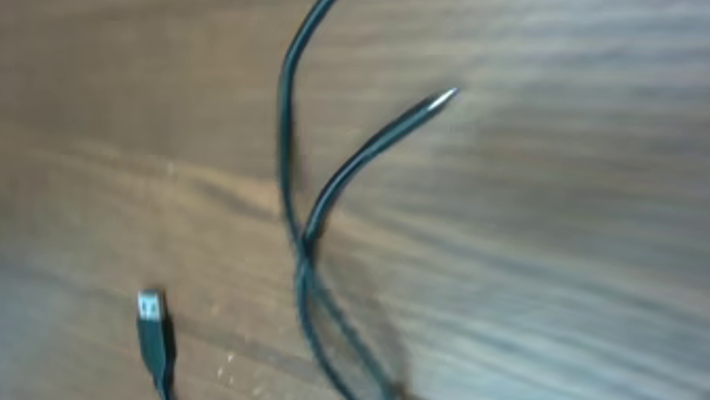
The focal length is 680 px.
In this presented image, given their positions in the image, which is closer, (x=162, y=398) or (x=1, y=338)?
(x=162, y=398)

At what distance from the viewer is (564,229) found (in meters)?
0.23

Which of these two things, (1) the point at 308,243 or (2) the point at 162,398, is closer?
(1) the point at 308,243

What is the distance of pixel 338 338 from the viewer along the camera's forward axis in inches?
10.79

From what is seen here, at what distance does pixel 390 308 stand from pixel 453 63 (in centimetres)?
9.3

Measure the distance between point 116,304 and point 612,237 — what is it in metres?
0.23

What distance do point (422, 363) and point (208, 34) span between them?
0.505 ft

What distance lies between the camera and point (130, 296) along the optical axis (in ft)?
1.05

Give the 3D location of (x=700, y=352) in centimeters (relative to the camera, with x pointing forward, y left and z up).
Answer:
(21.8, -10.9, -4.9)

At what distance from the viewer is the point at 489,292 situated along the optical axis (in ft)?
0.80

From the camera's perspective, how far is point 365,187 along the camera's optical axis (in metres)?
0.26

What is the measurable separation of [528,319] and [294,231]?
95 millimetres

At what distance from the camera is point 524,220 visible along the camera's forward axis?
9.20 inches

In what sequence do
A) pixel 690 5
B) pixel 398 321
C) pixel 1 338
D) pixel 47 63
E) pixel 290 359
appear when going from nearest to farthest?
pixel 690 5
pixel 398 321
pixel 290 359
pixel 47 63
pixel 1 338

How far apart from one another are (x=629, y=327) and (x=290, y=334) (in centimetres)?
13.2

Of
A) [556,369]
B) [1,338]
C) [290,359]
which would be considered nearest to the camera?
[556,369]

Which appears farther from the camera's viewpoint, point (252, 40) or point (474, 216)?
point (252, 40)

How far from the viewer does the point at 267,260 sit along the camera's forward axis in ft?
0.93

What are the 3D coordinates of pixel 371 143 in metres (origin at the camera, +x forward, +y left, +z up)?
(0.251, -0.006, 0.020)

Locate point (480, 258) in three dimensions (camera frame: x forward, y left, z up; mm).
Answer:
(243, -44, -21)

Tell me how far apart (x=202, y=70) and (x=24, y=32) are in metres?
0.10

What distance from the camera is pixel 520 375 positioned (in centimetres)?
24.4

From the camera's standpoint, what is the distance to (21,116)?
12.90 inches
